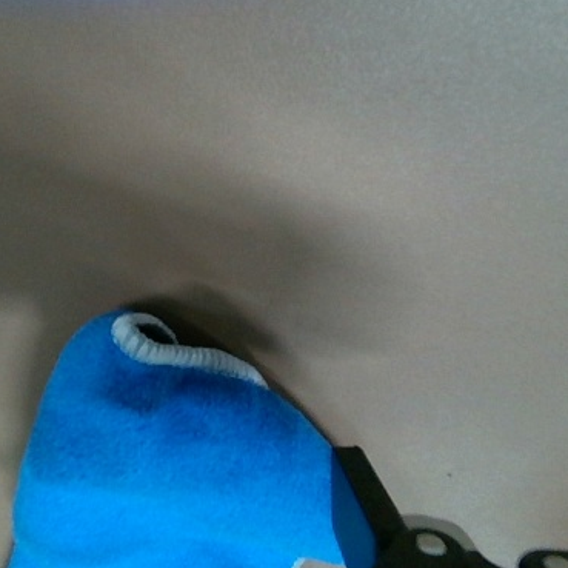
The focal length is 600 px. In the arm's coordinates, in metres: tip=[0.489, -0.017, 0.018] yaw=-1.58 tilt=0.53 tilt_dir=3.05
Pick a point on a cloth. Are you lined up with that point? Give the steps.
Cloth: at (165, 482)
Where the gripper would land: (158, 456)
Offset right in the image ≈ 0.004 m
Offset up in the image ≈ 0.008 m (as if seen from straight overhead; perspective puts the point's pixel below the landing spot)
Image right, in the arm's axes = (cos(yaw), sin(yaw)) = (cos(-1.58), sin(-1.58)) = (-0.009, -1.000)
Image up, in the arm's axes = (-sin(yaw), cos(yaw)) = (1.000, -0.009)
Move = offset right * image right + offset up * image up = 0.004 * (-0.009, -1.000) + 0.008 * (1.000, -0.009) = (0.008, -0.004) m
Goal = tip + move = (0.489, -0.017) + (0.008, -0.004) = (0.497, -0.021) m
Length of the move = sqrt(0.008^2 + (-0.004)^2) = 0.009 m
Lined up (within 0.02 m)? 0.009 < 0.02, so yes
